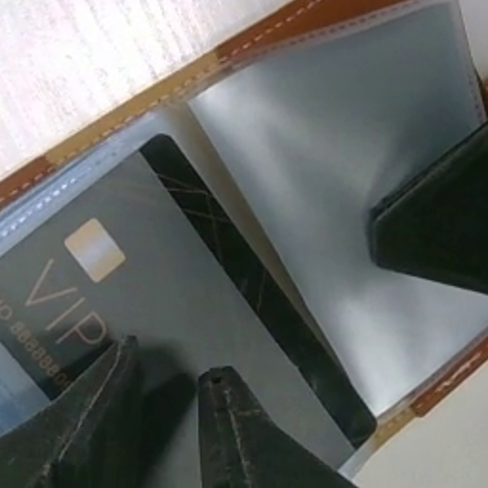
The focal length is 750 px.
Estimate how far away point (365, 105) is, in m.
0.174
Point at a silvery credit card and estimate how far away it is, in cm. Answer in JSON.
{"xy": [145, 258], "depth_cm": 15.8}
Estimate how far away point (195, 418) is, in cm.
16.1
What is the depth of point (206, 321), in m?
0.162
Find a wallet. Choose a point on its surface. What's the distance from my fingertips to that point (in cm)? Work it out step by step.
Where the fingertips would meet: pixel (159, 385), depth ≈ 14.9 cm
Wallet: pixel (349, 90), depth ≈ 17.2 cm
Ahead = object depth - fingertip depth = 17.2 - 14.9 = 2.3 cm
Right of the fingertips ≈ 4.3 cm
Down from the fingertips ≈ -6.5 cm
Distance = √(ahead² + right² + down²) = √(2.3² + 4.3² + (-6.5)²) = 8.1 cm
